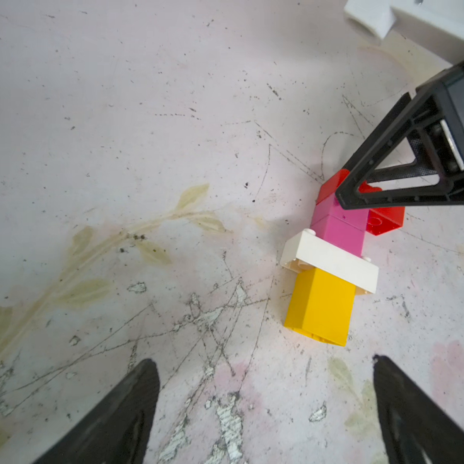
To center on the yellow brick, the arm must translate right.
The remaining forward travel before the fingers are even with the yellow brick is 7 centimetres.
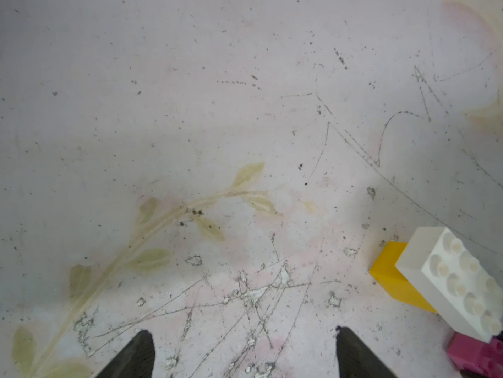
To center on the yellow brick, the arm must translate right.
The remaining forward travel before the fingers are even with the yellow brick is 8 centimetres.
